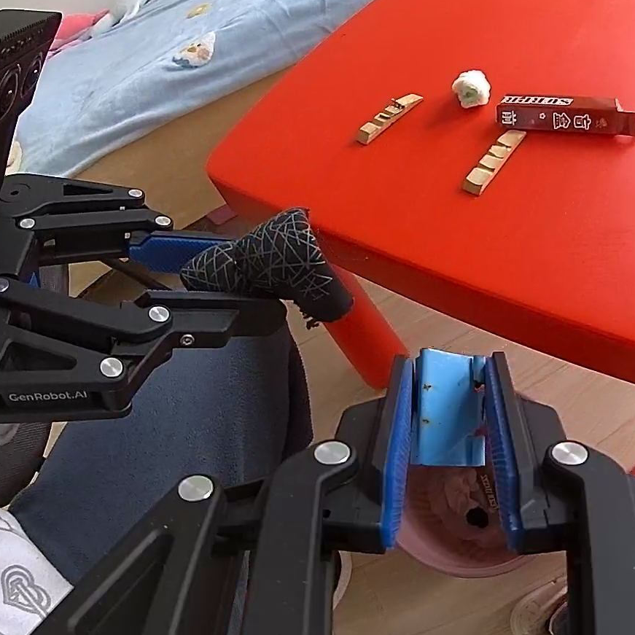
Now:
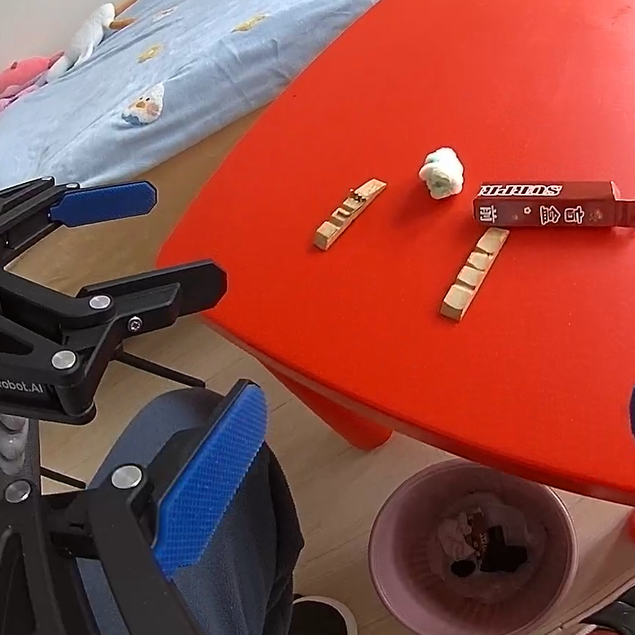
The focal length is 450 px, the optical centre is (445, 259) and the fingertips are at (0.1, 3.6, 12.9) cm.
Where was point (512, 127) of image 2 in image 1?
[534, 61]
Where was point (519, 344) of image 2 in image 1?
[529, 215]
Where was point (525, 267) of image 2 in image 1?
[538, 160]
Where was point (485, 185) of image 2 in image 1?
[507, 96]
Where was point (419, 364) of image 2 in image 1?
[441, 227]
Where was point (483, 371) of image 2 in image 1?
[497, 234]
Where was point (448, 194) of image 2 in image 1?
[476, 104]
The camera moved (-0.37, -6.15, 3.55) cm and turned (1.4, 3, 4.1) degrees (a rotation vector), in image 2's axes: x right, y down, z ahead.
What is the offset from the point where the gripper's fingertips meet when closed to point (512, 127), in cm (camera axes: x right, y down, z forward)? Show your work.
Same point in image 1: (534, 61)
Lens distortion: too large to triangulate
Depth by eye ≈ 30.1 cm
Right of the camera ≈ 4.7 cm
Down from the camera ≈ -9.1 cm
From the fingertips = (right, down, depth) − fingertips = (4.7, -9.1, 30.1) − (0.1, 3.6, 12.9) = (4.6, -12.7, 17.2) cm
Between the fingers? no
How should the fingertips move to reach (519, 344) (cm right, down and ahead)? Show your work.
Same point in image 1: (529, 215)
Lens distortion: small
Corrected for the turn = (529, 215) rotated by (-1.4, -3, -4.1) degrees = (502, 221)
Disparity in y = 221 − 344 = -123 px
Pixels from centre = 221 − 259 = -38 px
Depth = (focal length × move down − pixels from centre × move ahead) ÷ disparity = (450 × (-6.15) − (-38) × 3.55) ÷ (-123) = (-2767.5 − (-134.9)) ÷ (-123) = -2632.6 ÷ (-123) = 21.4 cm
Right of the camera ≈ 3.6 cm
Down from the camera ≈ 4.2 cm
From the fingertips = (right, down, depth) − fingertips = (3.6, 4.2, 21.4) − (0.1, 3.6, 12.9) = (3.5, 0.6, 8.5) cm
Between the fingers? no
